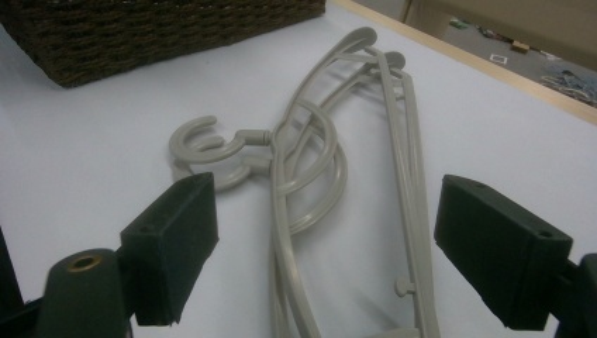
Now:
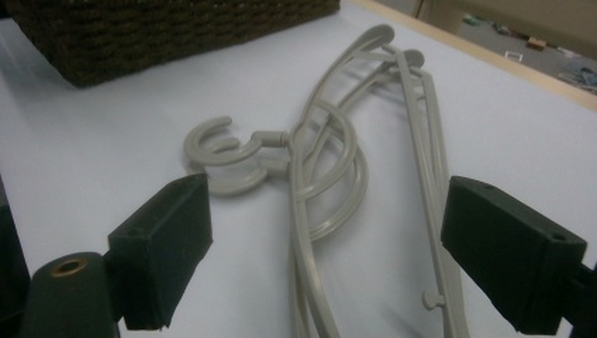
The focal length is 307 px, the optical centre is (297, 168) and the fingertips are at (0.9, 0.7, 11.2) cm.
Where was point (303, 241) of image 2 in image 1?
[283, 234]
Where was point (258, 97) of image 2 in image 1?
[243, 97]
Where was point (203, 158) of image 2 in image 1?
[188, 156]
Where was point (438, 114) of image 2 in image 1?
[416, 114]
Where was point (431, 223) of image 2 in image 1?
[405, 216]
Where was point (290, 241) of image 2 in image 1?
[271, 235]
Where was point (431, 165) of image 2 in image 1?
[407, 162]
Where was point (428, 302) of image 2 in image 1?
[400, 289]
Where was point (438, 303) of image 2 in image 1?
[409, 290]
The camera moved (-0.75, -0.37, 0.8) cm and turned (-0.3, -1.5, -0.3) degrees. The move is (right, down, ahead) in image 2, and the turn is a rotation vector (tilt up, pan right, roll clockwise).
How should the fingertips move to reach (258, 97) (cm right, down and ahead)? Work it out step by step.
Same point in image 1: (243, 97)
Lens distortion: small
With the camera's turn undone = (243, 97) rotated by (0.3, 1.5, 0.3) degrees = (252, 95)
Parallax in x = 252 - 258 = -6 px, too small to triangulate
Estimated depth ~ 30.7 cm
Right of the camera = (x - centre x) * depth / focal length = (258 - 297) * 30.7 / 307 = -3.9 cm
Down from the camera = (y - centre y) * depth / focal length = (97 - 168) * 30.7 / 307 = -7.1 cm
From the fingertips = (right, down, depth) - fingertips = (-3.9, -7.1, 30.7) - (0.9, 0.7, 11.2) = (-4.8, -7.8, 19.5) cm
If I closed now, would that point be between the fingertips? no
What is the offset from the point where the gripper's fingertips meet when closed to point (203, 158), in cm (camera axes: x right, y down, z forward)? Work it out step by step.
Same point in image 1: (188, 156)
Lens distortion: small
With the camera's turn undone = (188, 156) rotated by (0.3, 1.5, 0.3) degrees = (197, 154)
Parallax in x = 197 - 203 = -6 px, too small to triangulate
Estimated depth ~ 22.7 cm
Right of the camera = (x - centre x) * depth / focal length = (203 - 297) * 22.7 / 307 = -7.0 cm
Down from the camera = (y - centre y) * depth / focal length = (158 - 168) * 22.7 / 307 = -0.7 cm
From the fingertips = (right, down, depth) - fingertips = (-7.0, -0.7, 22.7) - (0.9, 0.7, 11.2) = (-7.9, -1.4, 11.5) cm
If I closed now, would that point be between the fingertips? no
